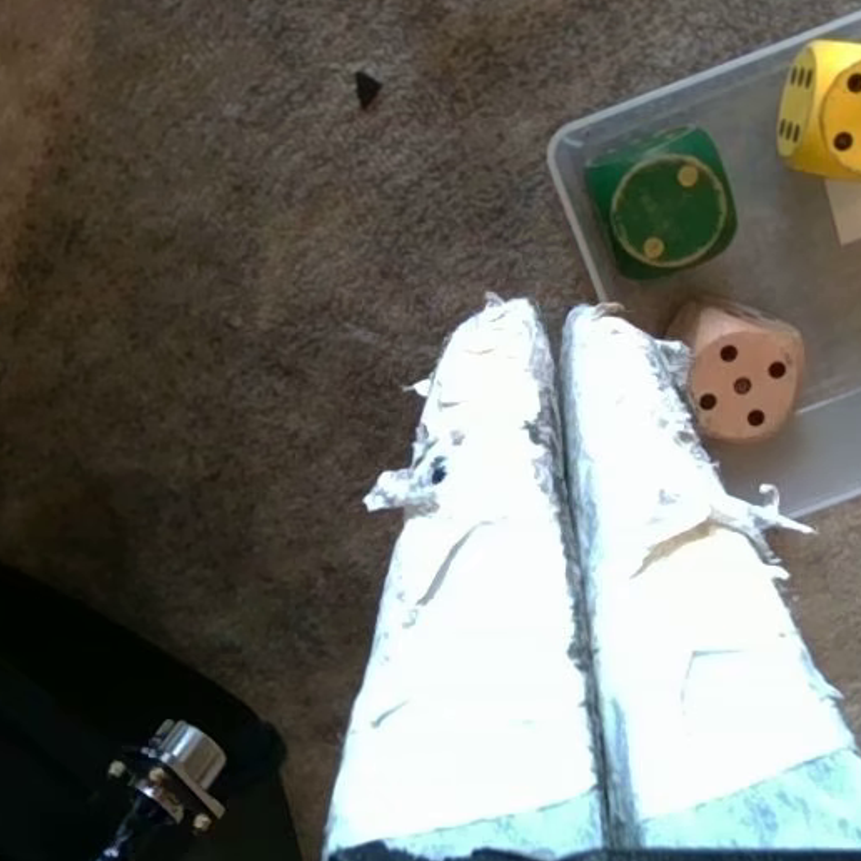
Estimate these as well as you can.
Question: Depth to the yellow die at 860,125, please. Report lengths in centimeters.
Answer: approximately 41.3 cm

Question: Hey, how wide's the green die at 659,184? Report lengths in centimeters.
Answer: approximately 5.1 cm

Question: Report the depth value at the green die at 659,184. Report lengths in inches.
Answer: approximately 16.6 in

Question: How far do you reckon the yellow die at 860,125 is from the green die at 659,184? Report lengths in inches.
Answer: approximately 3.1 in

